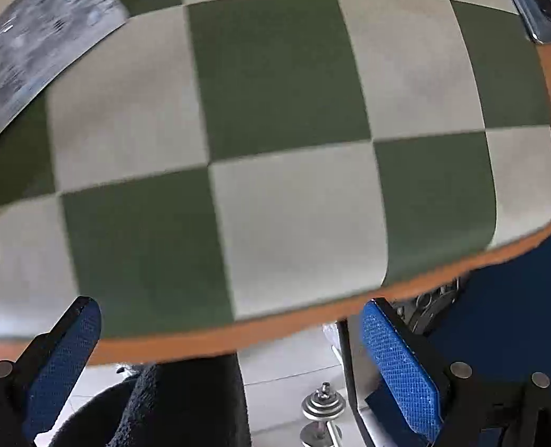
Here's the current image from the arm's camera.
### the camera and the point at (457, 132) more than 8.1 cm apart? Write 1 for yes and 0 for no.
1

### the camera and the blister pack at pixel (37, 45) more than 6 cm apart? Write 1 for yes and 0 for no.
1

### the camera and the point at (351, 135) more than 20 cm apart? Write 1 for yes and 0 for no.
0

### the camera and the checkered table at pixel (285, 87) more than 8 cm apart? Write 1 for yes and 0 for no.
1

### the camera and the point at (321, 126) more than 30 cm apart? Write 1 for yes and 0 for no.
0

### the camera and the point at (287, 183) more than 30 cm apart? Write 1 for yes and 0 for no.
0

